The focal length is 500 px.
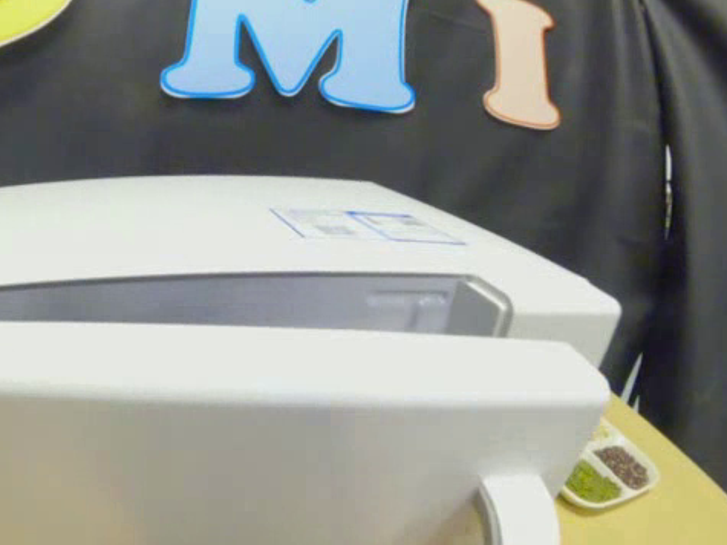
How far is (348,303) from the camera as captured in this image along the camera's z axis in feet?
0.644

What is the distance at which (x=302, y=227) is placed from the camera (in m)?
0.252

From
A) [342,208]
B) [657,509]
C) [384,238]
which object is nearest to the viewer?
[384,238]

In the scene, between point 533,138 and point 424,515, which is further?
point 533,138

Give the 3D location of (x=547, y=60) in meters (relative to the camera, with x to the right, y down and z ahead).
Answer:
(0.374, -0.481, 0.822)

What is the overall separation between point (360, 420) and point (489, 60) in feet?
2.813

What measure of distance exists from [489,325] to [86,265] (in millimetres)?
162

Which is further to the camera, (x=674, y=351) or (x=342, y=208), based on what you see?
(x=674, y=351)

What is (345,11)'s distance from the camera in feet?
2.173

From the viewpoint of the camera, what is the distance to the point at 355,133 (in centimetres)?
74.7

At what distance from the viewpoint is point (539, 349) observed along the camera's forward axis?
5.75 inches

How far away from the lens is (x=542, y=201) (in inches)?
35.52

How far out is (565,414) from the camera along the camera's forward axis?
0.127m

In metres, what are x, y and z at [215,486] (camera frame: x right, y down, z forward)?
(-0.037, 0.061, 0.109)

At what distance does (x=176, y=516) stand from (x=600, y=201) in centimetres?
102.4

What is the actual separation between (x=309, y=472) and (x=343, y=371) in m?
0.032

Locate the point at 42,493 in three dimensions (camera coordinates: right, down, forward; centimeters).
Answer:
(-8.6, 6.6, 9.8)

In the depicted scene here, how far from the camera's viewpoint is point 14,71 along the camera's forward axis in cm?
46.1

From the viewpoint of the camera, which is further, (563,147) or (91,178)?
(563,147)

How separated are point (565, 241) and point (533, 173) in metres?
0.171

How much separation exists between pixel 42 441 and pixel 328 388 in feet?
0.241

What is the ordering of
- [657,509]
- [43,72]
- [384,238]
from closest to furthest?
[384,238], [657,509], [43,72]

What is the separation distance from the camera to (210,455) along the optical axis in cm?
10.6
